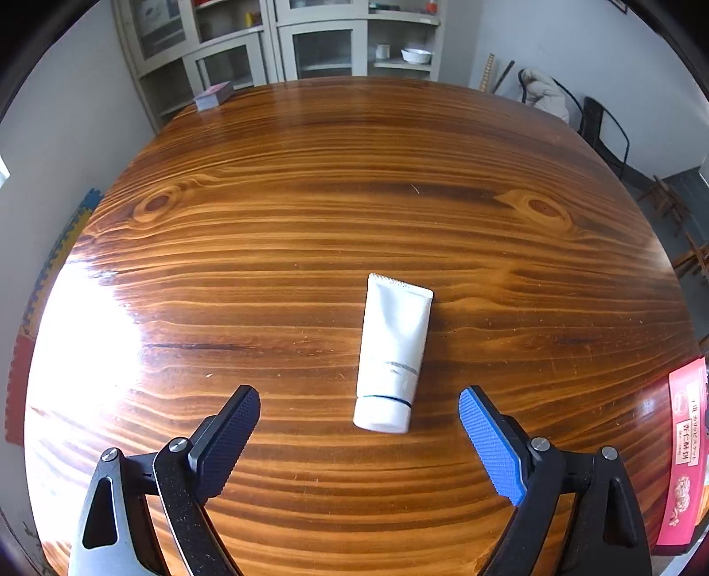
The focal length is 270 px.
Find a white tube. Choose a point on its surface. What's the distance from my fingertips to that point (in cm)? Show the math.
Where the fingertips would meet: pixel (357, 379), depth ≈ 13.1 cm
White tube: pixel (392, 383), depth ≈ 13.9 cm
Ahead = object depth - fingertip depth = 13.9 - 13.1 = 0.8 cm
Right of the fingertips ≈ 1.9 cm
Down from the fingertips ≈ 0.5 cm
Total distance = √(ahead² + right² + down²) = √(0.8² + 1.9² + 0.5²) = 2.1 cm
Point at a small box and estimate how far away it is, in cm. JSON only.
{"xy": [215, 95], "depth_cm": 36.2}
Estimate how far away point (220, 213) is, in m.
0.227
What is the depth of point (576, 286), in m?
0.199
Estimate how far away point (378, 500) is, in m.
0.133
